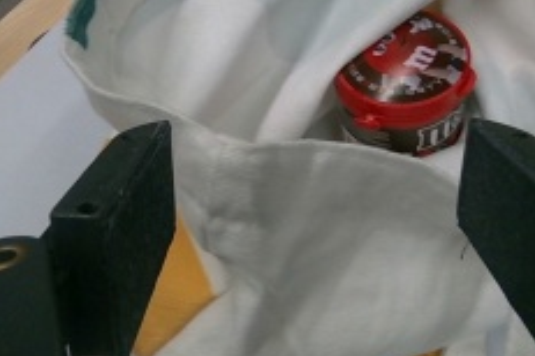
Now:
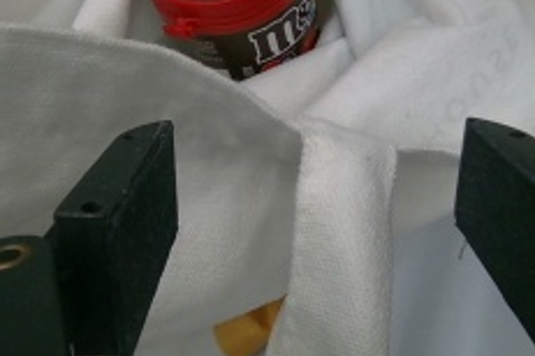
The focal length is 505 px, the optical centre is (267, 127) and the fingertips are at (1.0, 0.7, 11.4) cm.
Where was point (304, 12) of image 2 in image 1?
[458, 114]
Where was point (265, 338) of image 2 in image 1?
out of view
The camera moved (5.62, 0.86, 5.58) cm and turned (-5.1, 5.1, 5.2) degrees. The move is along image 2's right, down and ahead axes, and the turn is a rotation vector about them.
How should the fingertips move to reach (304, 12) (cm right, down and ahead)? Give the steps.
Same point in image 1: (458, 114)
Lens distortion: small
Corrected for the turn = (458, 114) rotated by (5.1, -5.1, -5.2) degrees = (406, 55)
Disparity in x = 406 - 304 = 102 px
Pixels from centre = 406 - 267 = 139 px
Depth = (focal length * move right - pixels from centre * move ahead) / disparity = (505 * 5.62 - 139 * 5.58) / 102 = (2838.1 - 775.62) / 102 = 2062.48 / 102 = 20.2 cm
Right of the camera = (x - centre x) * depth / focal length = (304 - 267) * 20.2 / 505 = 1.5 cm
Down from the camera = (y - centre y) * depth / focal length = (12 - 127) * 20.2 / 505 = -4.6 cm
From the fingertips = (right, down, depth) - fingertips = (1.5, -4.6, 20.2) - (1.0, 0.7, 11.4) = (0.5, -5.3, 8.8) cm
If I closed now, would that point be between the fingertips? no
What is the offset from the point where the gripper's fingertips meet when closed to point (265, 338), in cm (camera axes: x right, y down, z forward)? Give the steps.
Same point in image 1: out of view, so can't triangulate
Depth: about 16.8 cm
Right of the camera = (x - centre x) * depth / focal length = (265 - 267) * 16.8 / 505 = -0.1 cm
Down from the camera = (y - centre y) * depth / focal length = (338 - 127) * 16.8 / 505 = 7.0 cm
From the fingertips = (right, down, depth) - fingertips = (-0.1, 7.0, 16.8) - (1.0, 0.7, 11.4) = (-1.1, 6.3, 5.4) cm
If I closed now, would that point be between the fingertips? no
